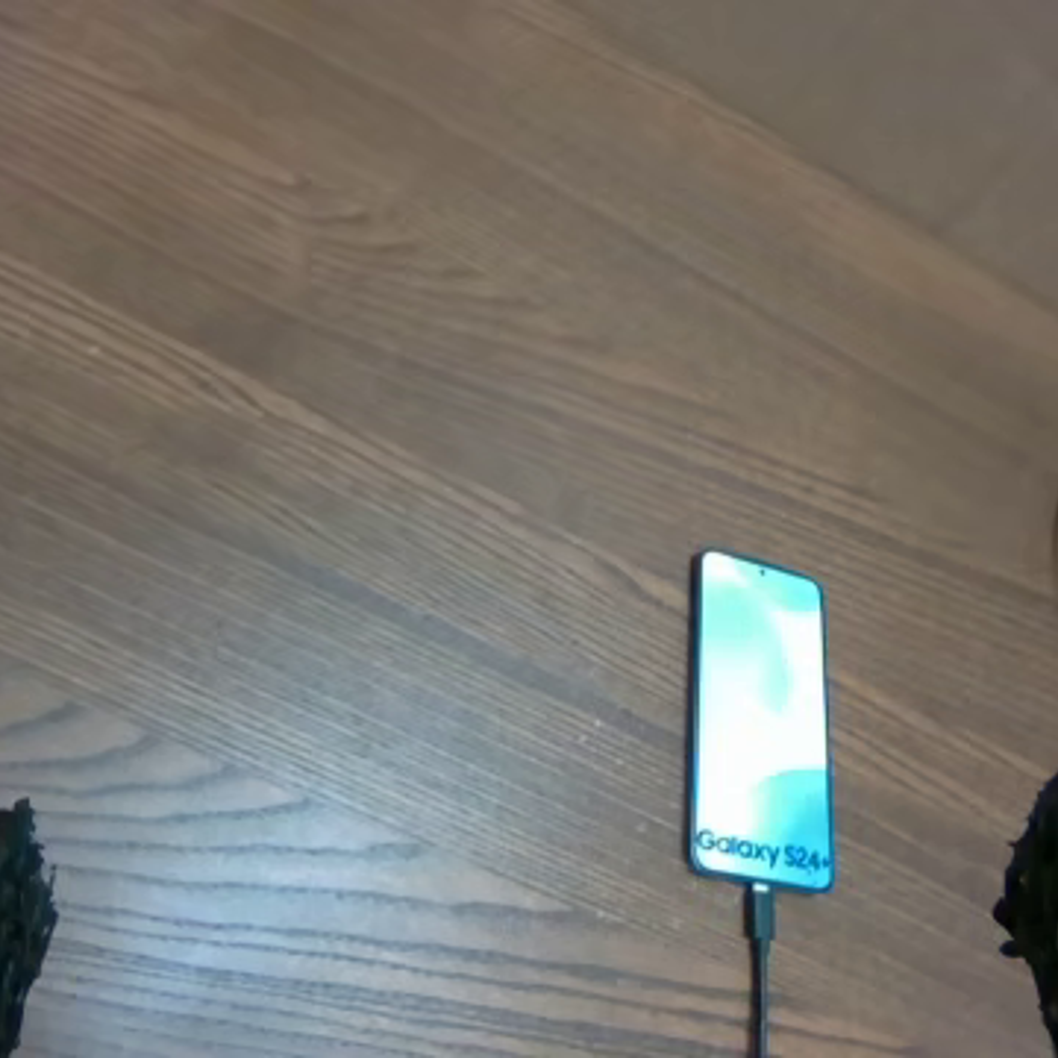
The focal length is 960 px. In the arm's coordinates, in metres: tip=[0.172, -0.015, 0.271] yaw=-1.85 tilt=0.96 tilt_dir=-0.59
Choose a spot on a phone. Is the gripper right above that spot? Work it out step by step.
Phone: at (756, 648)
Spot straight below the gripper: (165, 936)
Offset right in the picture ≈ 0.256 m
Offset up in the picture ≈ 0.137 m
Picture right, in the arm's axes = (cos(yaw), sin(yaw)) = (cos(-1.85), sin(-1.85)) = (-0.276, -0.961)
Picture up, in the arm's axes = (-sin(yaw), cos(yaw)) = (0.961, -0.276)
Move = offset right · picture right + offset up · picture up = 0.256 · (-0.276, -0.961) + 0.137 · (0.961, -0.276) = (0.061, -0.284) m
Goal = tip + move = (0.172, -0.015) + (0.061, -0.284) = (0.233, -0.299) m
Distance to move = √(0.061² + (-0.284)²) = 0.290 m
Lined up (within 0.02 m)? 0.290 ≥ 0.02, so no
